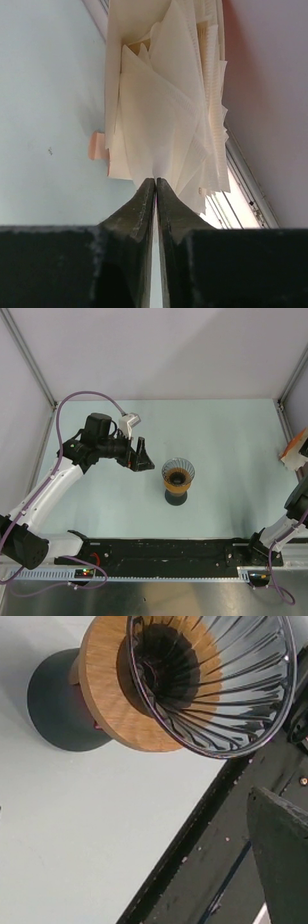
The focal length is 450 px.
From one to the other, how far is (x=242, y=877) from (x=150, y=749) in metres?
0.28

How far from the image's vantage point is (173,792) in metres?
0.45

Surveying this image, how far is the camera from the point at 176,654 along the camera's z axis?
11.13 inches

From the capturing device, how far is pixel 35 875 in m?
0.38

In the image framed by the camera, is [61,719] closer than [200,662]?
No

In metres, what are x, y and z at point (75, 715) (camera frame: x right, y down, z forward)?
(-0.060, -0.042, 0.334)

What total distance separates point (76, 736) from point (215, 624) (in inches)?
6.02

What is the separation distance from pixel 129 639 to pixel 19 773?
20.9cm

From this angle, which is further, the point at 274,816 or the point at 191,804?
the point at 191,804

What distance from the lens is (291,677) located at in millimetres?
252

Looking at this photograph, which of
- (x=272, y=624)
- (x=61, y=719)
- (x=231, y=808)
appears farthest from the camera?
(x=231, y=808)

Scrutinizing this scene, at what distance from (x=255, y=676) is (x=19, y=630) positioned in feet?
0.69

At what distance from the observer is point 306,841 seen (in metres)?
0.11

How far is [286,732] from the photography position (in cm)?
53.5

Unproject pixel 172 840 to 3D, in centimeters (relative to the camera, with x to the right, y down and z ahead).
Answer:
(1.8, 7.0, 45.2)

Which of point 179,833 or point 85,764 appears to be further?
point 179,833

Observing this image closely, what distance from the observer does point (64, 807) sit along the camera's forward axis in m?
0.39

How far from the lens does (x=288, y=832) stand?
0.385 feet

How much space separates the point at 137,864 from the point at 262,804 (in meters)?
0.31

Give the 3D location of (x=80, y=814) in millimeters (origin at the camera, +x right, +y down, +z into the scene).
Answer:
(-67, 40, 398)

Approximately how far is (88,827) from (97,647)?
0.645ft

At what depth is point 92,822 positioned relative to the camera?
40.5 cm

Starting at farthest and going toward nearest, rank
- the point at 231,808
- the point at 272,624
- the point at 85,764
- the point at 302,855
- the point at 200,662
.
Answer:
the point at 231,808 > the point at 85,764 > the point at 200,662 > the point at 272,624 > the point at 302,855
